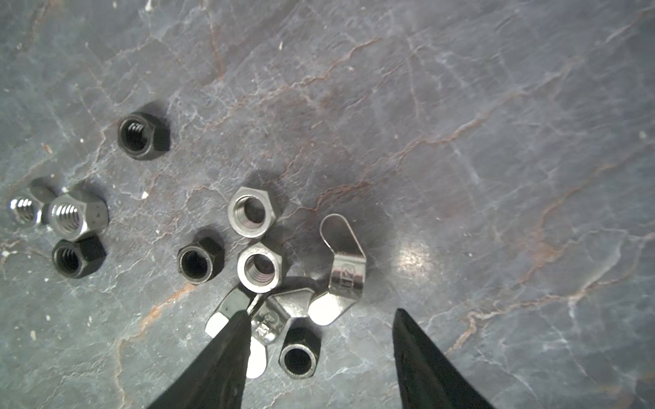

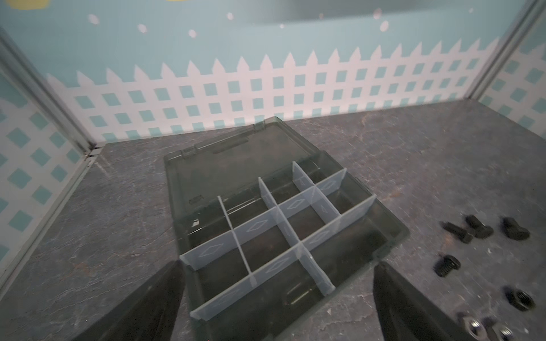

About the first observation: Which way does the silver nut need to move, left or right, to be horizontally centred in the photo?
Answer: right
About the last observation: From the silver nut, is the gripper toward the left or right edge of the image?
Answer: left
